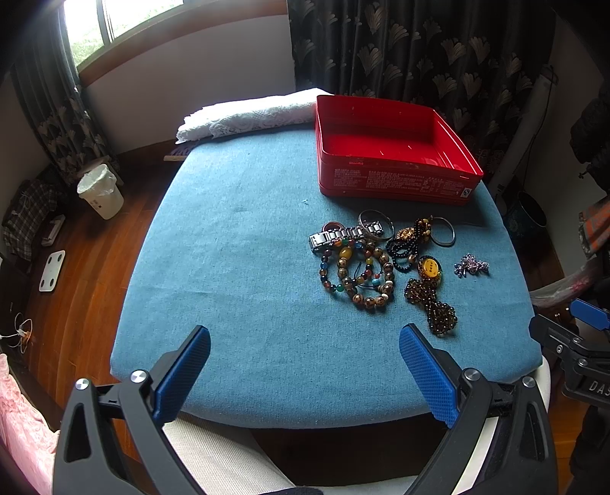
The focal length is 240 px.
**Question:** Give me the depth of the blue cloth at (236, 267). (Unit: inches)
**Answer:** 10.3 inches.

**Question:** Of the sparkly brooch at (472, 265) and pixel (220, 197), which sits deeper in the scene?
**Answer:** Pixel (220, 197).

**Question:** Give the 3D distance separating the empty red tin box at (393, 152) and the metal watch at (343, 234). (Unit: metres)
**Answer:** 0.227 metres.

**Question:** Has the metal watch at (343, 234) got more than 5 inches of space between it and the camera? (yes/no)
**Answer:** Yes.

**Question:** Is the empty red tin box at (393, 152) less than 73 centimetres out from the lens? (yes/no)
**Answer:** Yes.

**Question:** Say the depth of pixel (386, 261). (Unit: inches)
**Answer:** 9.9 inches.

